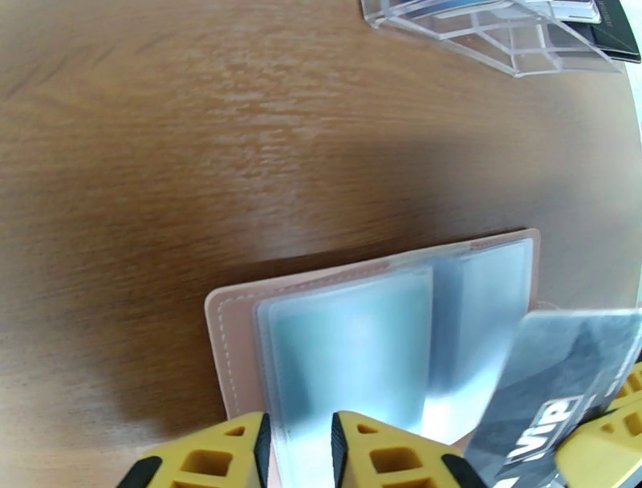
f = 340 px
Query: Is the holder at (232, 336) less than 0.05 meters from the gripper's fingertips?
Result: Yes.
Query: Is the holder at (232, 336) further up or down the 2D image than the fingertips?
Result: Up.
